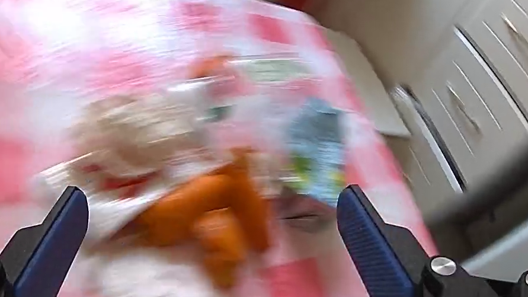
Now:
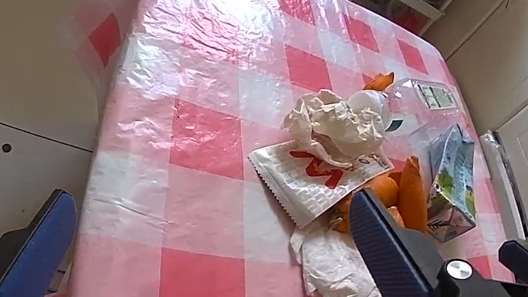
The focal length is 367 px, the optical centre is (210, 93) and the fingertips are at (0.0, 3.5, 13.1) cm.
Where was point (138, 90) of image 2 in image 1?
out of view
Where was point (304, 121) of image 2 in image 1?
[93, 131]
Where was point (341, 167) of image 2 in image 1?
[141, 174]
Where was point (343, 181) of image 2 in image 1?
[147, 190]
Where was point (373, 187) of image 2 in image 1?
[187, 190]
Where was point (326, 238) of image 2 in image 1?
[131, 258]
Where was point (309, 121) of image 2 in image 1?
[98, 131]
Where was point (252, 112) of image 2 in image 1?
[44, 131]
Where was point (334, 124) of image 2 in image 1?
[121, 129]
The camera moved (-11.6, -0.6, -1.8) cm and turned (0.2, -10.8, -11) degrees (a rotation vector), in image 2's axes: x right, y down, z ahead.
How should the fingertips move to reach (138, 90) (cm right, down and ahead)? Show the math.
Same point in image 1: out of view, so can't triangulate
Depth ≈ 26.4 cm
Right of the camera = (x − centre x) × depth ÷ focal length = (138 − 210) × 26.4 ÷ 367 = -5.2 cm
Down from the camera = (y − centre y) × depth ÷ focal length = (90 − 93) × 26.4 ÷ 367 = -0.2 cm
From the fingertips = (right, down, depth) − fingertips = (-5.2, -0.2, 26.4) − (0.0, 3.5, 13.1) = (-5.2, -3.7, 13.3) cm
Between the fingers? no
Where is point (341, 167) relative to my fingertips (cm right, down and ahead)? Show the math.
Same point in image 1: (141, 174)
Lens distortion: too large to triangulate
Depth ≈ 28.3 cm
Right of the camera ≈ 10.8 cm
Down from the camera ≈ 6.1 cm
From the fingertips = (right, down, depth) − fingertips = (10.8, 6.1, 28.3) − (0.0, 3.5, 13.1) = (10.8, 2.6, 15.2) cm
Between the fingers? no
